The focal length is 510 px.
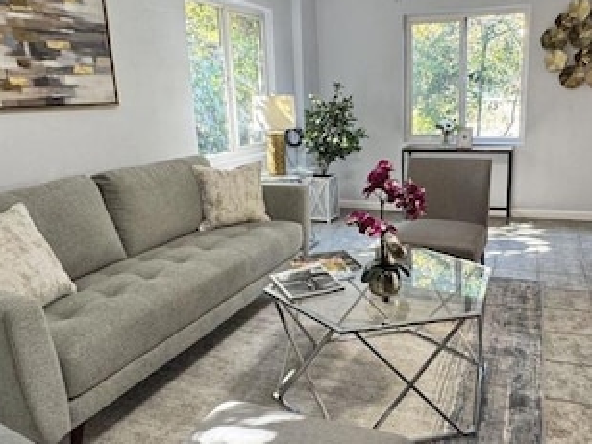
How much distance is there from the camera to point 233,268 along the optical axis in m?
2.61

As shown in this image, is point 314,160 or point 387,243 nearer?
point 387,243

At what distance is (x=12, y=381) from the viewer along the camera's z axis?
1.71 meters

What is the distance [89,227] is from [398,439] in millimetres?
1922

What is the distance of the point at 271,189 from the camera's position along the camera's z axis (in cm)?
345

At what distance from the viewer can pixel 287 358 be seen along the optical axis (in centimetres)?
246

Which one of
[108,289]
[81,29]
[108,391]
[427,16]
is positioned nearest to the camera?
[108,391]

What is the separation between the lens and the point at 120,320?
78.7 inches

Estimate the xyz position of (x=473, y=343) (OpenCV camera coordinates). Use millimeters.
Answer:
(908, 609, 2471)

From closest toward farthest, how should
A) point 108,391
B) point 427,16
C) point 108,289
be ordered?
point 108,391
point 108,289
point 427,16

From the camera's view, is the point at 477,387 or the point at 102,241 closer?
the point at 477,387

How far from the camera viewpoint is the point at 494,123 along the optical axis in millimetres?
4884

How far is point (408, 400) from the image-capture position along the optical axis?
2.07 metres

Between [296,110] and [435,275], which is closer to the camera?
[435,275]

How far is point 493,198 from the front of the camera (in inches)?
195

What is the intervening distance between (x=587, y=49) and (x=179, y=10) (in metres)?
3.47

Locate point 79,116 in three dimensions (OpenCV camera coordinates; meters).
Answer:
(-1.16, -0.59, 3.00)

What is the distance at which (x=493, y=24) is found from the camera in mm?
4680

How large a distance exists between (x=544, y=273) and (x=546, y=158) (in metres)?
1.82

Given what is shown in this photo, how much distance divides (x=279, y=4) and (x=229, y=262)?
316 centimetres

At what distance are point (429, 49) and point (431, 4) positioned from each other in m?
0.42

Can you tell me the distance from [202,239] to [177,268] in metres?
0.50

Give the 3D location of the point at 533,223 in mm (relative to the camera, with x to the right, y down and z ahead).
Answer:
(2308, 18, 4631)
